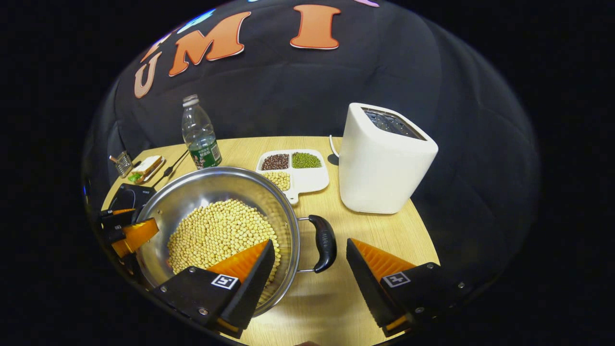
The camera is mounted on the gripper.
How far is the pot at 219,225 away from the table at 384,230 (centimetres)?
approximately 26.5 centimetres

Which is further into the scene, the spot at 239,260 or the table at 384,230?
the table at 384,230

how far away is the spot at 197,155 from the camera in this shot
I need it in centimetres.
approximately 22.1 centimetres

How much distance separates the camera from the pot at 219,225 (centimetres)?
approximately 21.6 centimetres

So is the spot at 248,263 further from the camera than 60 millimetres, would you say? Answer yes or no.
yes

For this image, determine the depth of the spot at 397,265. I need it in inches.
approximately 3.3 inches

